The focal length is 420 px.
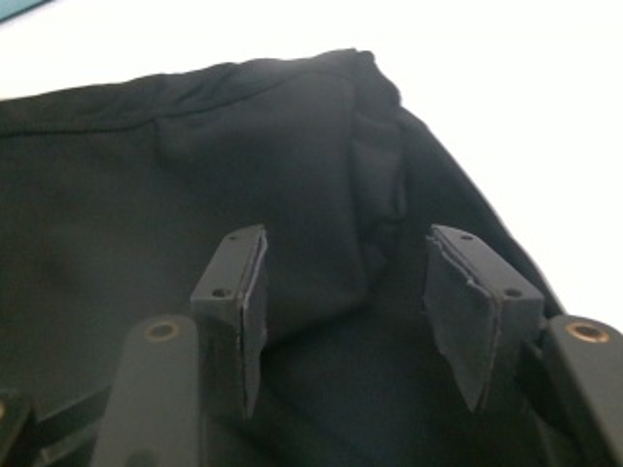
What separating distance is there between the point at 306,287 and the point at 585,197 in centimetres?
10.9

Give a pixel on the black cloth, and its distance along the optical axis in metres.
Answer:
(141, 195), 0.193 metres

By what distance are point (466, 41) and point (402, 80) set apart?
46 millimetres

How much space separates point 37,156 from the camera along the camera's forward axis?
20.1 cm

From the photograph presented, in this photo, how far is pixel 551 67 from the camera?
0.201 metres

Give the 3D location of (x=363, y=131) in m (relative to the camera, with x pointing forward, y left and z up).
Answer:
(0.197, -0.024, 0.047)

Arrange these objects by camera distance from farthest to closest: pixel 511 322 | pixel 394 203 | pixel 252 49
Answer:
pixel 252 49 > pixel 394 203 > pixel 511 322

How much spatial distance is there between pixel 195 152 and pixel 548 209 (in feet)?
0.492

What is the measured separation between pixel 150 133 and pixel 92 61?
7.2cm

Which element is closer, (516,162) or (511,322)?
(511,322)

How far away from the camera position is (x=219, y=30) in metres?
0.243

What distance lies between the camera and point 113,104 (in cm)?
21.7

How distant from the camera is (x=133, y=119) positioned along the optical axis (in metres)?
0.210

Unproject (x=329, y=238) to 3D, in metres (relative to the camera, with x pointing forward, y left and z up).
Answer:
(0.174, -0.008, -0.002)

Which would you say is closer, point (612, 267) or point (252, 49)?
point (612, 267)

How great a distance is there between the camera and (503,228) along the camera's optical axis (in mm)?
148

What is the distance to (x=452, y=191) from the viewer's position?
0.570 ft

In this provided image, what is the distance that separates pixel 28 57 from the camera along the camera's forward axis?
243 millimetres
